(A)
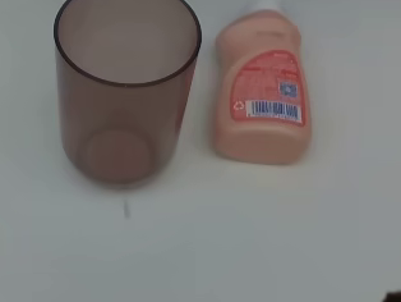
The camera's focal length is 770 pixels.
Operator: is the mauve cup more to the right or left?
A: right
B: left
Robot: B: left
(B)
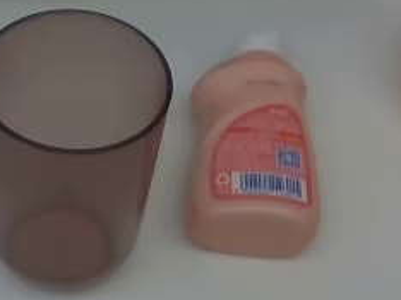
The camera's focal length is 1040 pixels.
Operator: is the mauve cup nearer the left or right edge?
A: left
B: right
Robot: A: left
